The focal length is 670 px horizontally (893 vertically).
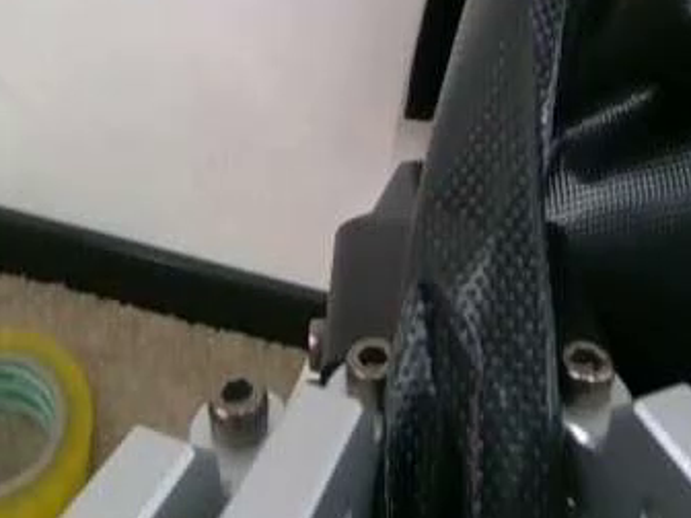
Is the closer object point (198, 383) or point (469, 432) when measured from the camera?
point (469, 432)

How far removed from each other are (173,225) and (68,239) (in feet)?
0.283

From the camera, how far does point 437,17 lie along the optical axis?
43.1 cm

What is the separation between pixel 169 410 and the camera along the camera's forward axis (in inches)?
21.11

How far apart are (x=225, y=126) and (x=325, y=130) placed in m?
0.076

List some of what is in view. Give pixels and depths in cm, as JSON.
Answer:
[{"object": "garbage bag", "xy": [488, 389], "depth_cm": 8.8}]

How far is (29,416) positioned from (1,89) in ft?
0.583

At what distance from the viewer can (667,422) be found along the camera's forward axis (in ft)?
0.242

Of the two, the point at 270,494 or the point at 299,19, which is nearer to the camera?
the point at 270,494

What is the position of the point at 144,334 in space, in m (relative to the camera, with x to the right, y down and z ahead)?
(-0.168, 0.047, 0.576)

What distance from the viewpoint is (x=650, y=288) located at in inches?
5.51

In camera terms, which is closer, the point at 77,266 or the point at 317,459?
the point at 317,459

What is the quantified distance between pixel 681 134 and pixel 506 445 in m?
0.083

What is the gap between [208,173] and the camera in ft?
1.728

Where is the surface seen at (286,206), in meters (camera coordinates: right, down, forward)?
(-0.046, -0.032, 0.545)

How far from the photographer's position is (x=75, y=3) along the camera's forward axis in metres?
0.453

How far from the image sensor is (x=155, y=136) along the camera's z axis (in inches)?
20.07

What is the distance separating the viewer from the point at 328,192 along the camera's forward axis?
1.760 ft
